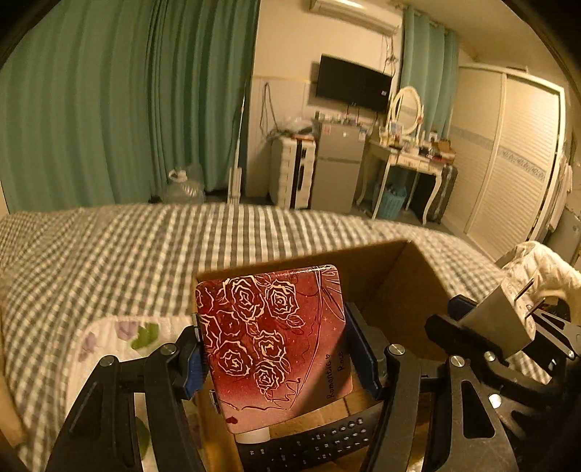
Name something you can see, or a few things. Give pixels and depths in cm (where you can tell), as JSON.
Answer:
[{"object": "open brown cardboard box", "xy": [392, 276], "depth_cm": 24.1}, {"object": "black remote control", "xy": [309, 443]}, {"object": "flat red rose-printed metal case", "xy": [272, 341], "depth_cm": 8.4}]

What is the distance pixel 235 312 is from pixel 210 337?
1.4 centimetres

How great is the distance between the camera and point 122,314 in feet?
0.746

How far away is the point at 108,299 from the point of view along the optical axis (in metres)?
0.236

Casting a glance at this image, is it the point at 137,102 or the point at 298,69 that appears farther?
the point at 298,69

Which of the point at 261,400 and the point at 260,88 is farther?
the point at 260,88

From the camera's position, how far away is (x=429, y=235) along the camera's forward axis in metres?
0.458

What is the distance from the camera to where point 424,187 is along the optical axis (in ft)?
6.525

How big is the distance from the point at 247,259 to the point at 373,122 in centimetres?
214.4

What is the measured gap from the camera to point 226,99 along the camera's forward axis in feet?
5.278

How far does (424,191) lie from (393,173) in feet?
1.412

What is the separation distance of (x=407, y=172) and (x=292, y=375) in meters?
2.517

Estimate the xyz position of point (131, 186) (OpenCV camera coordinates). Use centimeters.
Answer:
(-114.3, -47.4, 137.6)

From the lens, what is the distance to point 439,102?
5.240 feet

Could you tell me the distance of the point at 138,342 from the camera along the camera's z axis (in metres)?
0.206

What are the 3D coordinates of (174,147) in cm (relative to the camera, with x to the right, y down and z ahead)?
(-99.7, -94.5, 175.8)

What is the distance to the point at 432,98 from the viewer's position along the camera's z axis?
1567 millimetres

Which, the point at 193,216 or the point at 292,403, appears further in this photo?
the point at 193,216
